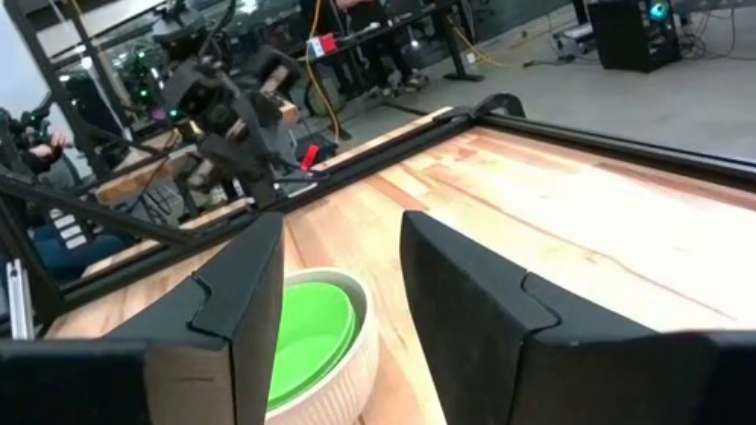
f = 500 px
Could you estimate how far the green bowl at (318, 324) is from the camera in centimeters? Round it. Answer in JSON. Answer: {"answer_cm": 37}
